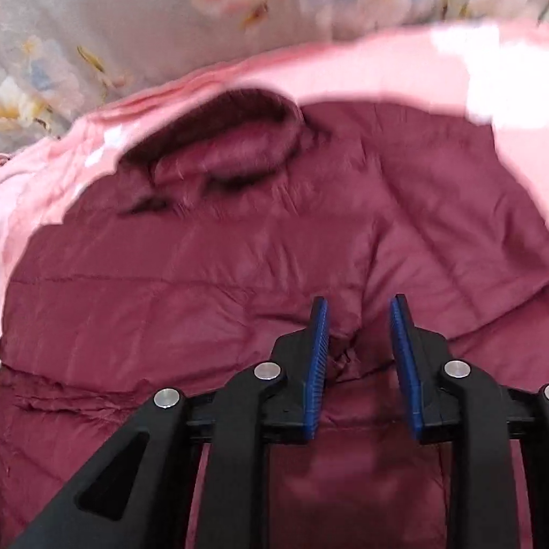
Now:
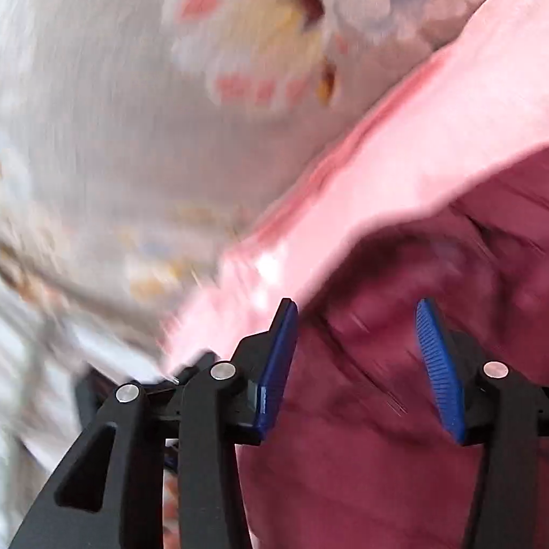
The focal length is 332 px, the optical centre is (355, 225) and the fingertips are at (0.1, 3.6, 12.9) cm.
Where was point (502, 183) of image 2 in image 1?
[332, 106]
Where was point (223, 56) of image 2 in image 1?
out of view
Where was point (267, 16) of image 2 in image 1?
out of view
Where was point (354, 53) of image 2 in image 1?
[285, 9]
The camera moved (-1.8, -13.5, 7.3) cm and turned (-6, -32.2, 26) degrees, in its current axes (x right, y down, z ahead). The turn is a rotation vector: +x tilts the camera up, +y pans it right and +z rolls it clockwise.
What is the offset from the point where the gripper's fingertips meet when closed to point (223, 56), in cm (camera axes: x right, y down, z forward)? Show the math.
Same point in image 1: out of view, so can't triangulate
Estimated depth ≈ 26.1 cm
Right of the camera ≈ -12.2 cm
Down from the camera ≈ -15.6 cm
Offset = (right, down, depth) - fingertips = (-12.2, -15.6, 26.1) - (0.1, 3.6, 12.9) = (-12.3, -19.2, 13.2) cm
Between the fingers? no
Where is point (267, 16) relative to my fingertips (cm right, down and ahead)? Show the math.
Same point in image 1: out of view, so can't triangulate
Estimated depth ≈ 24.1 cm
Right of the camera ≈ -7.7 cm
Down from the camera ≈ -18.2 cm
Offset = (right, down, depth) - fingertips = (-7.7, -18.2, 24.1) - (0.1, 3.6, 12.9) = (-7.8, -21.8, 11.2) cm
Between the fingers? no
